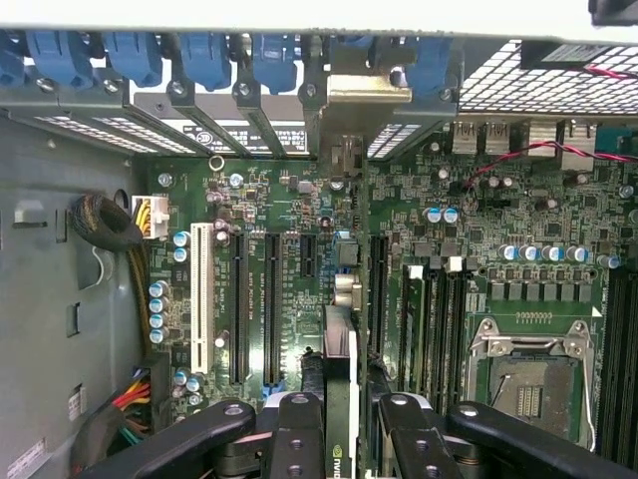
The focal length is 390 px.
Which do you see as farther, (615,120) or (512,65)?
(615,120)

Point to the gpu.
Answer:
(339,344)

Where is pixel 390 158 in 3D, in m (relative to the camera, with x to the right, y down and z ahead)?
(0.040, -0.048, 0.218)

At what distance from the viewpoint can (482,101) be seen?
0.577 feet

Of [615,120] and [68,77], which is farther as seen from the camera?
[615,120]

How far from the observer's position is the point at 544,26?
0.255 ft

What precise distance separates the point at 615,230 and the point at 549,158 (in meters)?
0.072

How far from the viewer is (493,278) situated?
0.762ft

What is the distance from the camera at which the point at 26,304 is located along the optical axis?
0.147 metres

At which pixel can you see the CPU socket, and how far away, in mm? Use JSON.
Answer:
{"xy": [528, 370], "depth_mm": 235}

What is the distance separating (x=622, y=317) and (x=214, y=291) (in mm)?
244

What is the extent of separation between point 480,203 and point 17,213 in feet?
0.731

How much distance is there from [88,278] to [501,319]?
0.742 ft

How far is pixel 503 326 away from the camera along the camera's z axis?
0.768 ft

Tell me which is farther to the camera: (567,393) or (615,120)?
(567,393)

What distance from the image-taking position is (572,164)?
0.652 feet

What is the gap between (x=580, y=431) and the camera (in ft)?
0.781

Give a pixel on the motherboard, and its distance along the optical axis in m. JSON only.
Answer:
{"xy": [478, 230], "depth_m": 0.230}

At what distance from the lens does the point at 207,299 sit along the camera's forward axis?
225mm

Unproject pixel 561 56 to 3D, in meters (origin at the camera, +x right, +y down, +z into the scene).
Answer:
(0.058, -0.045, 0.092)
